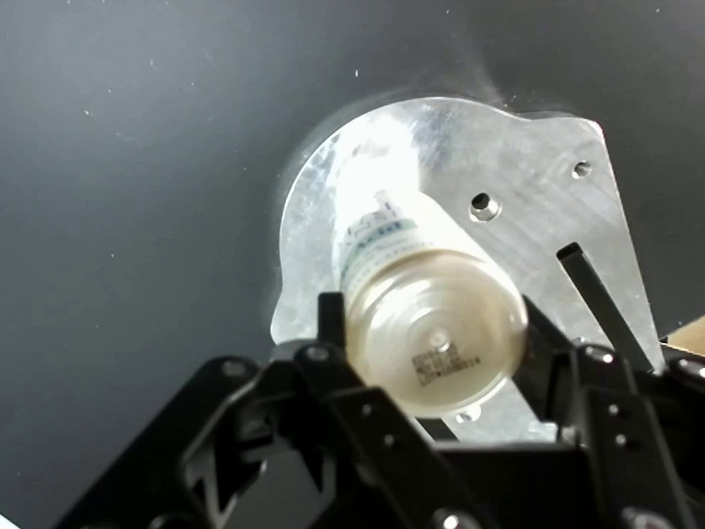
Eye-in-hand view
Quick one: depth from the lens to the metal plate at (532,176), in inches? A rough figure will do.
10
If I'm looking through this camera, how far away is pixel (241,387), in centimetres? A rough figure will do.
11
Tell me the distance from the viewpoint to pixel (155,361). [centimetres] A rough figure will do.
32
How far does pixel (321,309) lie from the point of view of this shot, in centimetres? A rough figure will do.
15
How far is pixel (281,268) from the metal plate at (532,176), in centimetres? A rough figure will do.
14
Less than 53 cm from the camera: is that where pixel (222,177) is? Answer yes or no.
yes
